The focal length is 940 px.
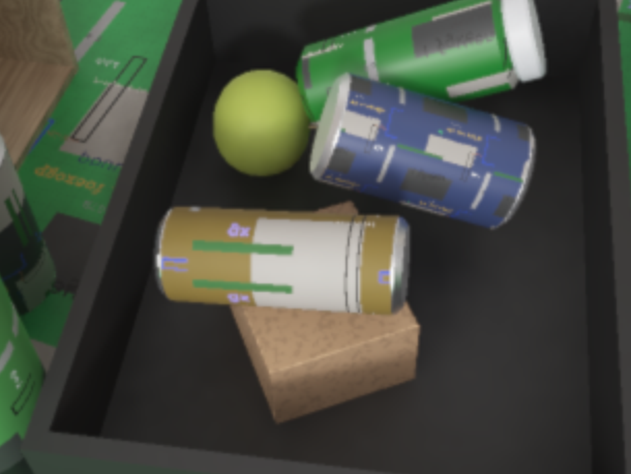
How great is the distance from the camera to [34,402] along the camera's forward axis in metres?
0.479

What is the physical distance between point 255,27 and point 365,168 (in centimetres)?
22.1

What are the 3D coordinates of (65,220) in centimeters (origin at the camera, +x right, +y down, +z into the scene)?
(-17.6, -1.2, 65.3)

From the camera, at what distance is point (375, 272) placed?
482mm

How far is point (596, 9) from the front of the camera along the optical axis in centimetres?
66.9

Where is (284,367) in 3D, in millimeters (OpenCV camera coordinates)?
(-17, 70, 498)

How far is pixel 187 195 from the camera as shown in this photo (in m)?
0.660

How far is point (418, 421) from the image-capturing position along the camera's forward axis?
21.12 inches

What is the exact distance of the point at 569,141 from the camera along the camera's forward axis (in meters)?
0.679

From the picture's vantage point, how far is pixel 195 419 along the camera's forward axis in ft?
1.777

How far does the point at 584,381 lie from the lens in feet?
1.806

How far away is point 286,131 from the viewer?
0.623 m

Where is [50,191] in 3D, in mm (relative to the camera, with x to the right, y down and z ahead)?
(-192, -33, 672)
